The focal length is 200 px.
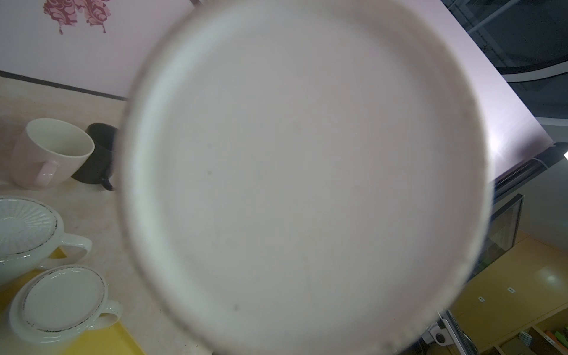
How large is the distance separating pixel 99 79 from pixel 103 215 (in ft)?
1.514

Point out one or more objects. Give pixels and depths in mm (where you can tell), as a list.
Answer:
- plain white mug [61,298]: 236 mm
- ribbed white mug [24,227]

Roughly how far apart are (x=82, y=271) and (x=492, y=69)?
3.373ft

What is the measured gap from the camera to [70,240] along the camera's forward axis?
0.908 feet

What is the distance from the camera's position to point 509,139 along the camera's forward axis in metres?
0.606

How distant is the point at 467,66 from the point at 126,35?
1.038 meters

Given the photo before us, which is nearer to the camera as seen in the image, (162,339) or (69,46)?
(162,339)

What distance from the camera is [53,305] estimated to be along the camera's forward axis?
228 millimetres

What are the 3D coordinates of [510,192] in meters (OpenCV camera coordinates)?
(0.670, 0.067, 0.594)

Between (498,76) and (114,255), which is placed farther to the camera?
(498,76)

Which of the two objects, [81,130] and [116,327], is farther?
[81,130]

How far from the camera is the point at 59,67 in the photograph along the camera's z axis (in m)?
0.523

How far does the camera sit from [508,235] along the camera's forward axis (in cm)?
60.6

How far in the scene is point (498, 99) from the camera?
1.959 feet

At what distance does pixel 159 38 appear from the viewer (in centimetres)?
67.0

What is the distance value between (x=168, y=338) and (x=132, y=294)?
0.102m

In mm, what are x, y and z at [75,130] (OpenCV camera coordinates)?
(-392, -66, 365)

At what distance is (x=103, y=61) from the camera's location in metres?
0.595
